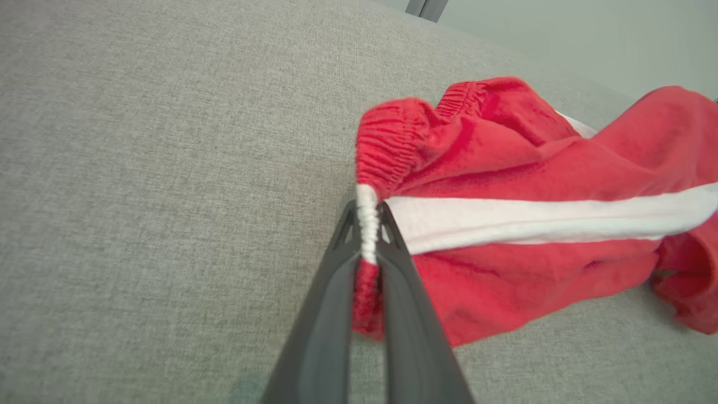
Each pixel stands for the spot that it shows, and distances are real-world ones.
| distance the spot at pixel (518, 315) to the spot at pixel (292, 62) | 20 centimeters |
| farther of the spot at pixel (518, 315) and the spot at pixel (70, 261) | the spot at pixel (518, 315) |
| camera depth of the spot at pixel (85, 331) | 9 centimeters |
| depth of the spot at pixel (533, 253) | 13 centimeters |
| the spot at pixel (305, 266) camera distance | 12 centimeters |
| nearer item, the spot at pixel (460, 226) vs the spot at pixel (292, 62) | the spot at pixel (460, 226) |
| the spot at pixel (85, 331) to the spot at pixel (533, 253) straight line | 18 centimeters |
